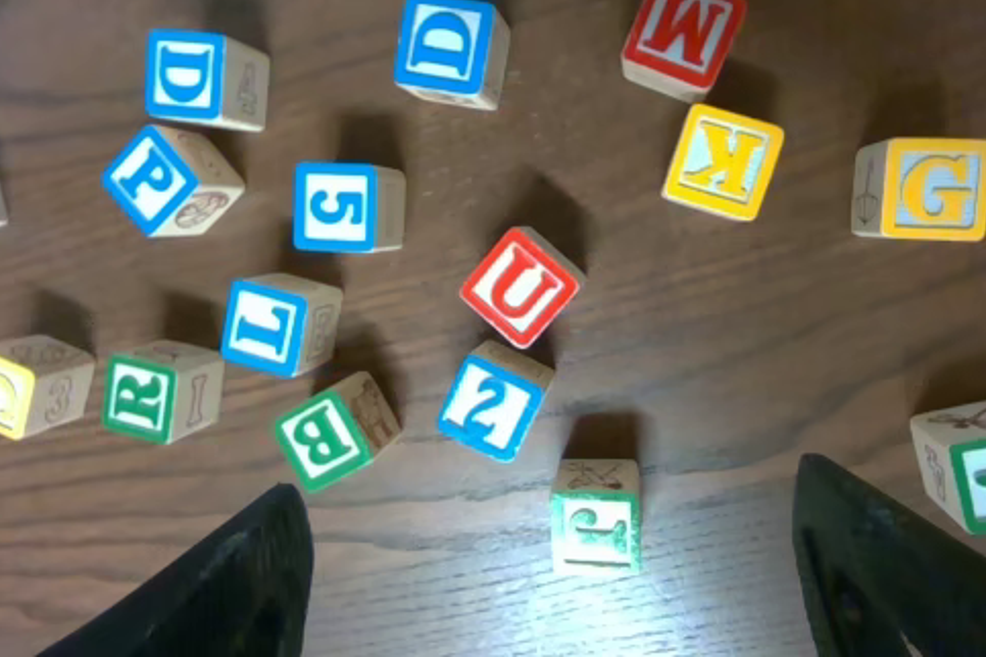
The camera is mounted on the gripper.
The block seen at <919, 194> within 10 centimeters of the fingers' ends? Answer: No
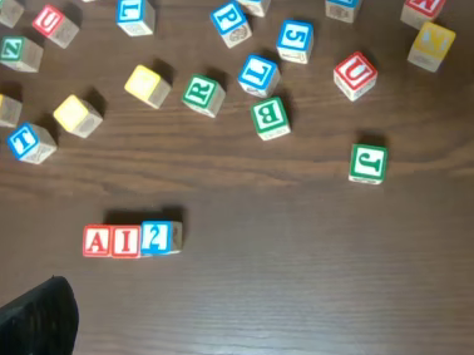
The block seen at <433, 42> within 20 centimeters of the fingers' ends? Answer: No
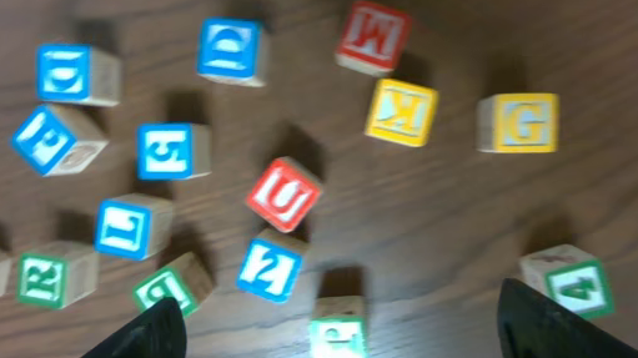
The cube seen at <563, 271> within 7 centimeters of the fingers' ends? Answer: No
